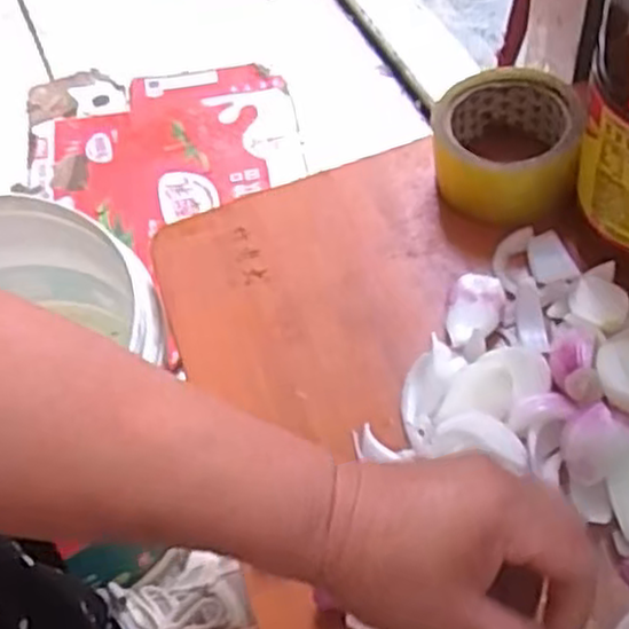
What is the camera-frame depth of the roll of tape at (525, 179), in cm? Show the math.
Opposite edges: (507, 67), (507, 225)
Physical span across the view ≈ 10.6 cm
Apparent span = 225 − 67 = 158 px
Focal length ≈ 830 px
Distance = focal length × physical span / apparent span = 830 × 10.6 / 158 = 55.7 cm
